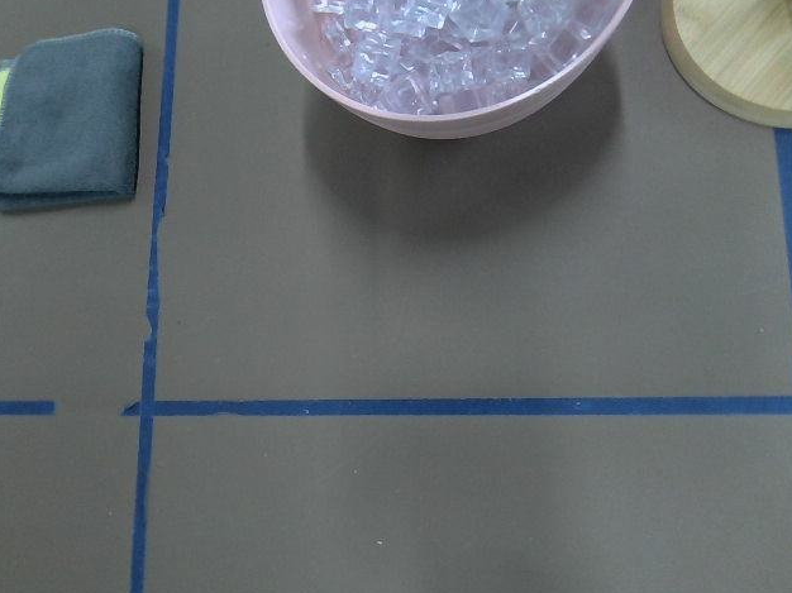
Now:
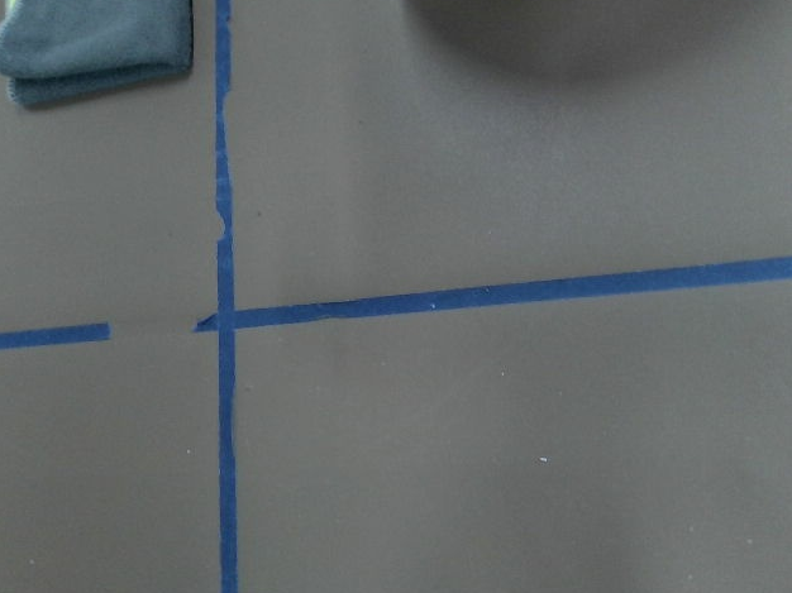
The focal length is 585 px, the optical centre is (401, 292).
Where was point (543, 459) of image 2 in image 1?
[379, 542]
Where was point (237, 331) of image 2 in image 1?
[155, 418]
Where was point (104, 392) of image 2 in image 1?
[46, 458]
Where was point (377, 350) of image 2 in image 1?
[262, 443]
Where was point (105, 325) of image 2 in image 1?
[51, 403]
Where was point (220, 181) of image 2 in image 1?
[151, 292]
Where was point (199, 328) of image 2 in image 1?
[125, 412]
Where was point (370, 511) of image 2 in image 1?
[246, 572]
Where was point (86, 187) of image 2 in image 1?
[43, 285]
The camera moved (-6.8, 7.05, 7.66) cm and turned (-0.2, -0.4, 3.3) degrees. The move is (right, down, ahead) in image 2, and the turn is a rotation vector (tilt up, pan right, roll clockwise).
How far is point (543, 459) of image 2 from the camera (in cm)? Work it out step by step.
Match in image 1: (379, 542)
Lens distortion: small
With the camera's turn undone = (379, 542) rotated by (0.2, 0.4, -3.3) degrees = (397, 540)
Parallax in x = 397 - 543 = -146 px
Pixels from centre = 397 - 401 = -4 px
Depth = (focal length * move right - pixels from centre * move ahead) / parallax = (585 * (-6.8) - (-4) * 7.66) / (-146) = (-3978 - (-30.64)) / (-146) = -3947.36 / (-146) = 27.0 cm
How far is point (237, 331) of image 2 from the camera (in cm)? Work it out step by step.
Match in image 1: (155, 418)
Lens distortion: small
With the camera's turn undone = (155, 418) rotated by (0.2, 0.4, -3.3) degrees = (168, 429)
Parallax in y = 429 - 331 = 98 px
Pixels from centre = 429 - 292 = 137 px
Depth = (focal length * move down - pixels from centre * move ahead) / parallax = (585 * 7.05 - 137 * 7.66) / 98 = (4124.25 - 1049.42) / 98 = 3074.83 / 98 = 31.4 cm
